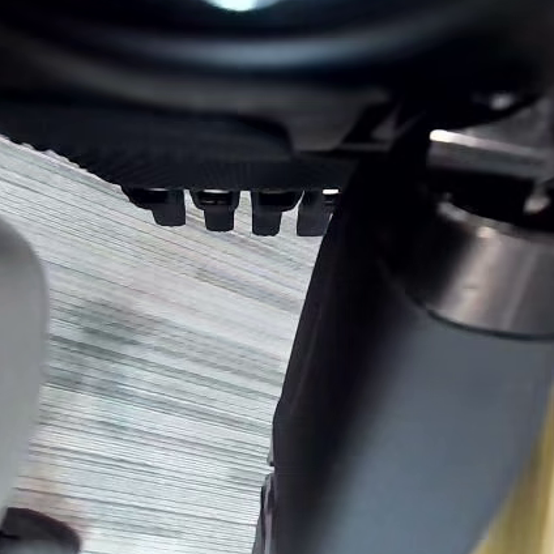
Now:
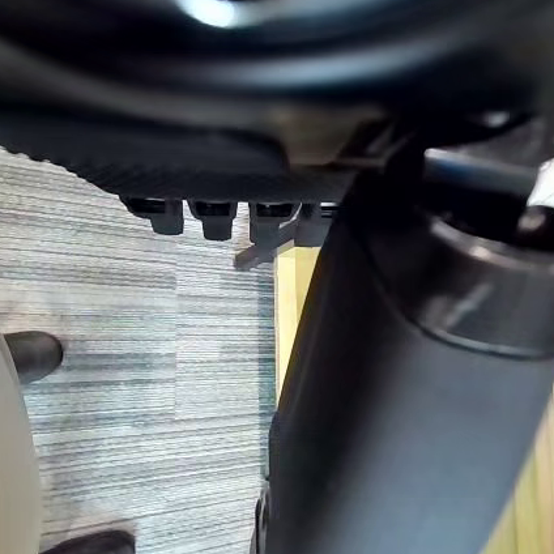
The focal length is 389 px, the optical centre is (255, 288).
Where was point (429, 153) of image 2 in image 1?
moved
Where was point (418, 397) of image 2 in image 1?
moved
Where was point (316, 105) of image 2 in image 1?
on the gripper
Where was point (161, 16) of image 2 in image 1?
on the gripper
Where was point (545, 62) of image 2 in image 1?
on the gripper
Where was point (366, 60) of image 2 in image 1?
moved
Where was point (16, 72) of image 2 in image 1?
on the gripper
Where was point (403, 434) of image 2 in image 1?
moved
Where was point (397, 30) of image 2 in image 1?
on the gripper
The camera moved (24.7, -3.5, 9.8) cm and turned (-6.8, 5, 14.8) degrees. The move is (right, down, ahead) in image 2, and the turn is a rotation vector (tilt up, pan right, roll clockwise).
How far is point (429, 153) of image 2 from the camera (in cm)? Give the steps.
Match in image 1: it moved, so can't triangulate
Estimated depth ≈ 4.5 cm
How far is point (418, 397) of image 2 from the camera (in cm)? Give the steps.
Match in image 1: it moved, so can't triangulate
Estimated depth ≈ 4.3 cm
